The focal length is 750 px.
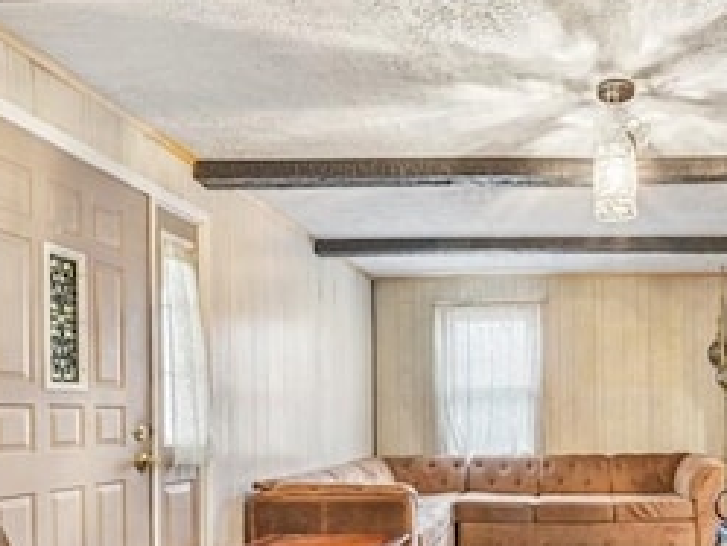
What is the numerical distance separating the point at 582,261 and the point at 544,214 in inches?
65.0

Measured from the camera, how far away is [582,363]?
23.3ft

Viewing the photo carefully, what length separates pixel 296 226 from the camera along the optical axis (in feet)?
19.0

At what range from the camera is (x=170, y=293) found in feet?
13.3

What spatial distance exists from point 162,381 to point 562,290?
4.49 metres

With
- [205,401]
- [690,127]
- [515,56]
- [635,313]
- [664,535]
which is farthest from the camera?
[635,313]

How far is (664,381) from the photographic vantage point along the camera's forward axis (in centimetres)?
685

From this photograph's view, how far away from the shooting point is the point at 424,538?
4848 mm

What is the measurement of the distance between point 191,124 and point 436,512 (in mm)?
3223

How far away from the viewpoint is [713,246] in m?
5.47

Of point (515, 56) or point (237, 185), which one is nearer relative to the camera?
point (515, 56)

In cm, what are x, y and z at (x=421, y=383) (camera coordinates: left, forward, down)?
(-61, 754, 112)

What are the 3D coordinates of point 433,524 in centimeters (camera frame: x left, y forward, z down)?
(-50, 522, 180)

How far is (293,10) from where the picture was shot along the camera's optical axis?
280 cm

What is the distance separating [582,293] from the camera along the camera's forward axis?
7.21m

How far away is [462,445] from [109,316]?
4.44m

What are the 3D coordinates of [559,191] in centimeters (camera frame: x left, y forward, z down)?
(-126, 475, -52)

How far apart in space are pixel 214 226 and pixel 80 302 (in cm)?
131

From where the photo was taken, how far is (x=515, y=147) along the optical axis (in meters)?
3.94

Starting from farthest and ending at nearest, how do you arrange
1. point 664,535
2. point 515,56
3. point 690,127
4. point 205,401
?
point 664,535 > point 205,401 > point 690,127 > point 515,56

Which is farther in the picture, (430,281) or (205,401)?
(430,281)

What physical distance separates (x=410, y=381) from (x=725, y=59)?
525 centimetres
